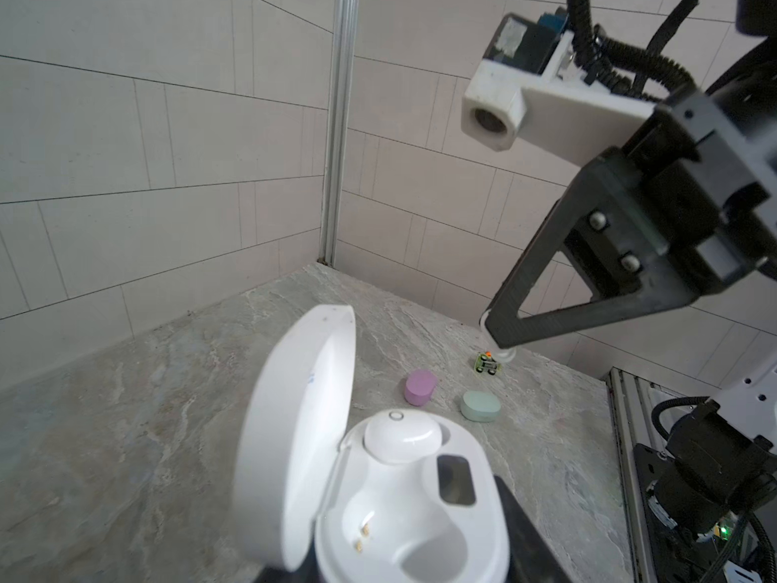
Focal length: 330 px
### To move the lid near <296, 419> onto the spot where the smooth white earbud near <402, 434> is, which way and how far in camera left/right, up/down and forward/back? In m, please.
right 0.020 m / down 0.010 m / forward 0.019 m

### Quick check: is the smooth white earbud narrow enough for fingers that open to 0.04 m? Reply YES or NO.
YES

